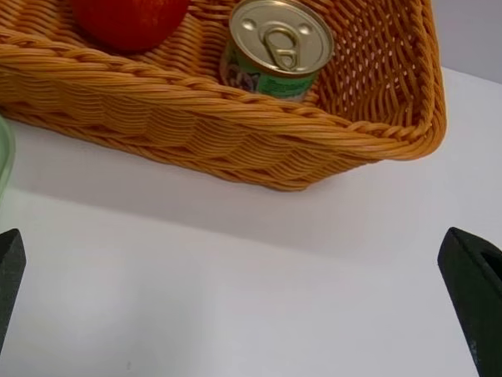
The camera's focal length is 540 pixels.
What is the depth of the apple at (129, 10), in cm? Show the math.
True size: about 6.9 cm
Edge pixels: (71, 10), (187, 10)
Size in pixels = 187 - 71 = 116 px
Depth = focal length * true size / size in pixels = 540 * 6.9 / 116 = 32.1 cm
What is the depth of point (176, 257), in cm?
30.0
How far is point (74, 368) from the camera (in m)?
0.259
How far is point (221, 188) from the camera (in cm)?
32.9
